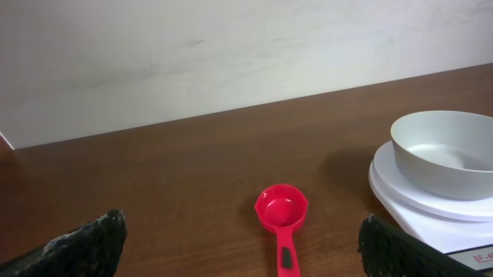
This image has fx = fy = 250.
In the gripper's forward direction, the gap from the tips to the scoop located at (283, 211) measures 16.2 cm.
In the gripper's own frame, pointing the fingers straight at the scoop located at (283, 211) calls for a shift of 4.4 cm to the right and 14.0 cm down.
